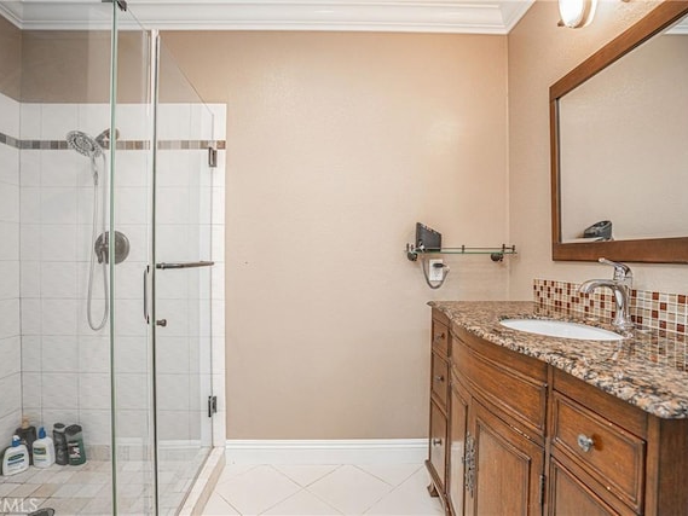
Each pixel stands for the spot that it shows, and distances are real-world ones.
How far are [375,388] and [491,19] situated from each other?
215cm

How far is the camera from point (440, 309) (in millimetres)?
1672

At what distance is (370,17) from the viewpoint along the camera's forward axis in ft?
6.77

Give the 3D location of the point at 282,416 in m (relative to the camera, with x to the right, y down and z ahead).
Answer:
(-0.35, 0.90, 2.13)

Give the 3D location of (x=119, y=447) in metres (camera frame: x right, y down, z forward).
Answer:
(-0.82, 0.69, 1.35)

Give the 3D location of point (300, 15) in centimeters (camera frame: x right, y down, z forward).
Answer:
(-24, -133, 206)

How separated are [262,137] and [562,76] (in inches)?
58.0

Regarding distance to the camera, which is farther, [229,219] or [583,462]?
[229,219]

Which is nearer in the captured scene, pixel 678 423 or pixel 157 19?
pixel 678 423

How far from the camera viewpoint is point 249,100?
6.84 ft

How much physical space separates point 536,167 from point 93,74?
1985mm

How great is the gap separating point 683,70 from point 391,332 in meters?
1.58

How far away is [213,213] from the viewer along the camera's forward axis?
2.07 metres

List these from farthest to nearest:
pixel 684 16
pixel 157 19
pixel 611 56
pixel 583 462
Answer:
pixel 157 19, pixel 611 56, pixel 684 16, pixel 583 462

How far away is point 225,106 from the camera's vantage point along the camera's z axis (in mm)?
2076

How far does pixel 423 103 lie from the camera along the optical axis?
2.12 meters

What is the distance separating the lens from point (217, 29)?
6.82 feet

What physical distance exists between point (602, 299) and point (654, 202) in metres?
0.39

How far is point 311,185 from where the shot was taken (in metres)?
2.10

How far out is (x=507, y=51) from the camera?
7.05 ft

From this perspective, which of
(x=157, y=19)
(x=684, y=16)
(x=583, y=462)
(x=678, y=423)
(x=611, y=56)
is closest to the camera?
(x=678, y=423)

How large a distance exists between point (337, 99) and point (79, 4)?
47.2 inches
